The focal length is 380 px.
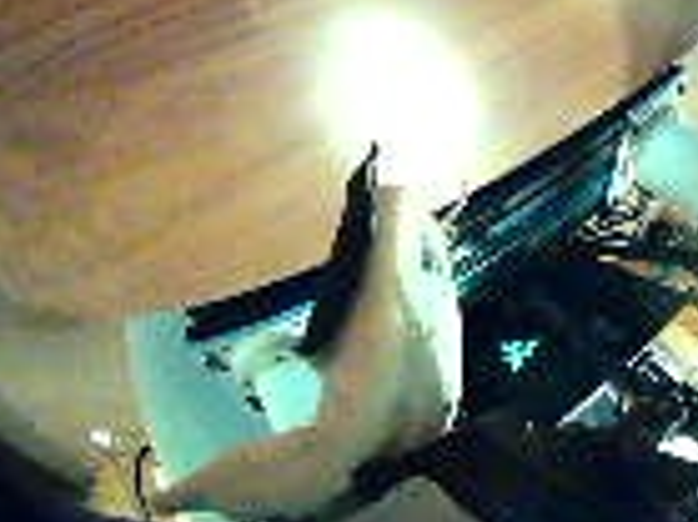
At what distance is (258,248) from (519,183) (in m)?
0.252

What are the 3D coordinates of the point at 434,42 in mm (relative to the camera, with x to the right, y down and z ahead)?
(27, -71, 115)

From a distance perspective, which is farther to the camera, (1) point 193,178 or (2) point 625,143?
(2) point 625,143

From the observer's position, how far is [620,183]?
41.9 centimetres

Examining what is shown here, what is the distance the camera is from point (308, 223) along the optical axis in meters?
0.171

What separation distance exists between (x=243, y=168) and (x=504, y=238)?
1.023 ft

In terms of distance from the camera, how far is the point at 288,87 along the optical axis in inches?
4.50

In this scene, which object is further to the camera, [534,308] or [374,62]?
[534,308]

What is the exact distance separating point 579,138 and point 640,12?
20.3 centimetres

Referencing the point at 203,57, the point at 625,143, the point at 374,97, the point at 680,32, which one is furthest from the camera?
the point at 625,143

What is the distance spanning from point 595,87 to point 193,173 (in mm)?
203

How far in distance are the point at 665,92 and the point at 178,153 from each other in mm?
471

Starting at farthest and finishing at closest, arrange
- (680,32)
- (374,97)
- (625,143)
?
(625,143), (680,32), (374,97)

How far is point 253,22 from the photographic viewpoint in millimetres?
93

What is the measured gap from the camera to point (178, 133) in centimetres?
11.8

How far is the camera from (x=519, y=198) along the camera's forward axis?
0.341 meters

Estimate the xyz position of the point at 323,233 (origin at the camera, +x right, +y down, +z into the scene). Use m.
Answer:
(-0.010, -0.012, 0.180)

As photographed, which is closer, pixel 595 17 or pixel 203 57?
pixel 203 57

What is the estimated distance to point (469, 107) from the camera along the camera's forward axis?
14.8 cm

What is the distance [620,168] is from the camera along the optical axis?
0.390 m

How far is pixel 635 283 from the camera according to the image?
0.451 m

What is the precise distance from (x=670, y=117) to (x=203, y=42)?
49.4 centimetres

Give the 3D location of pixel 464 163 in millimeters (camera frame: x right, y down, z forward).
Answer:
(53, -43, 177)
